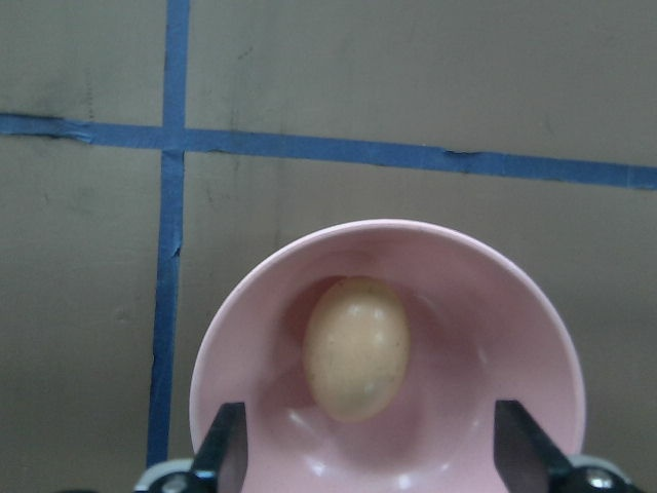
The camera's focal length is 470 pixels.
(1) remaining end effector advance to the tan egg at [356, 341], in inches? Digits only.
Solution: 0.9
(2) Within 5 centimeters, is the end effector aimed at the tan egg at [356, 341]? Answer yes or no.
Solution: yes
